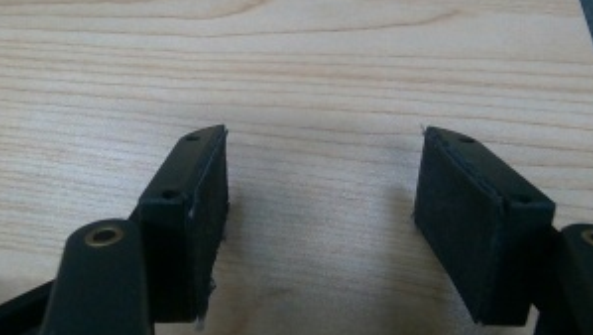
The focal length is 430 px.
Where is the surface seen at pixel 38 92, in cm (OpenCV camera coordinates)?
(-7.9, -2.3, 12.8)

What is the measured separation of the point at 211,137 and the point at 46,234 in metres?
0.06

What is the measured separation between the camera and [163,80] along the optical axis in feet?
0.43

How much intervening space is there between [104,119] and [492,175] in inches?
4.08

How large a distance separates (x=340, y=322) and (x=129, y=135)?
0.249ft

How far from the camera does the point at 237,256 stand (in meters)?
0.11

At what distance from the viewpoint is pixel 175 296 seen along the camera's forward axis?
7.2 centimetres

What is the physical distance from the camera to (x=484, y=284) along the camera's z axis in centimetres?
7.4

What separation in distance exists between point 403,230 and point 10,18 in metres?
0.14

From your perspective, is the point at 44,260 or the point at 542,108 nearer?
the point at 44,260

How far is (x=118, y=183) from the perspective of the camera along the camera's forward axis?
115 mm

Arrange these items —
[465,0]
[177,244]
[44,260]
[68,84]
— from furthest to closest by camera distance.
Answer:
[465,0] → [68,84] → [44,260] → [177,244]

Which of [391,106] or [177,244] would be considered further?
[391,106]

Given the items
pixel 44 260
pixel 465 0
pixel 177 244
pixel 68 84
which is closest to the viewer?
pixel 177 244

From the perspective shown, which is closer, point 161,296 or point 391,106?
point 161,296

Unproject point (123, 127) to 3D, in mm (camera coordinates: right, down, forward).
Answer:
(-50, -12, 123)

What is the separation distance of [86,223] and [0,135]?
40mm

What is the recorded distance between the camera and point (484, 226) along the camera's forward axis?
2.86 inches

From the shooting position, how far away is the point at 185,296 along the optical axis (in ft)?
0.24

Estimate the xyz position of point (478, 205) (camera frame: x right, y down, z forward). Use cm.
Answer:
(3.1, 0.6, 7.4)

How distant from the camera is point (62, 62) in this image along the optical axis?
133mm

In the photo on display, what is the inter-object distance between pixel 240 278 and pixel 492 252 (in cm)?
5.8

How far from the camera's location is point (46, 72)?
0.430 ft
